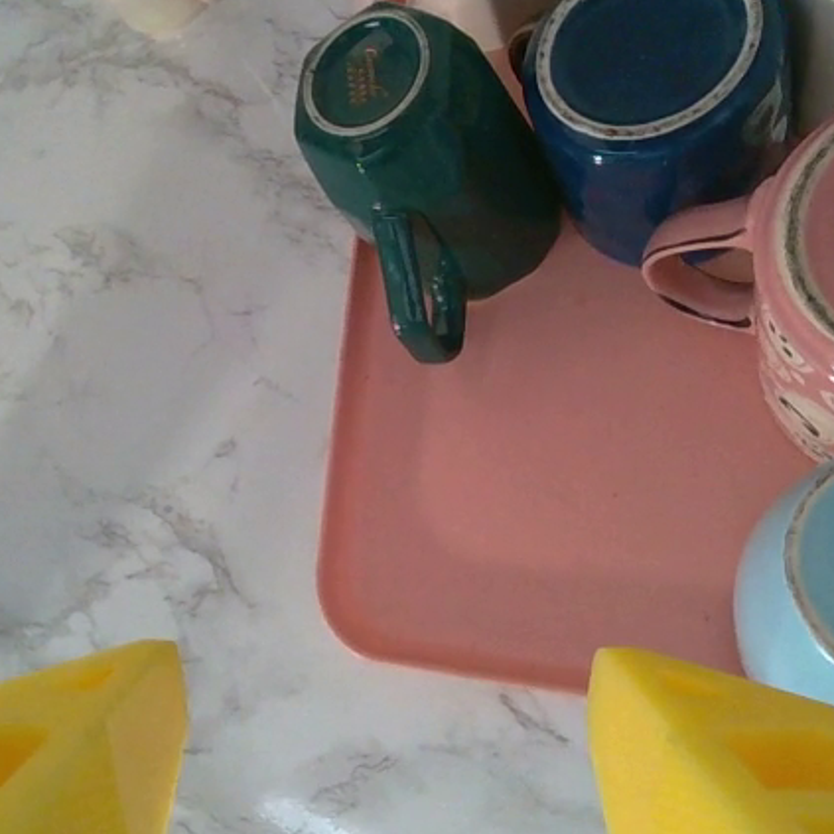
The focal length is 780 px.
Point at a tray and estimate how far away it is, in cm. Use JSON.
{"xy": [547, 495], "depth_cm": 31.0}
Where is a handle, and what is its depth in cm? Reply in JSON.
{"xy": [432, 336], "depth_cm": 30.0}
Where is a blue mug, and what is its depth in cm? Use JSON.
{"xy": [655, 69], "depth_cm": 24.4}
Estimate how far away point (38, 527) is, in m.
0.429
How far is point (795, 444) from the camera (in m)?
0.276
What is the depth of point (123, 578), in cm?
39.5
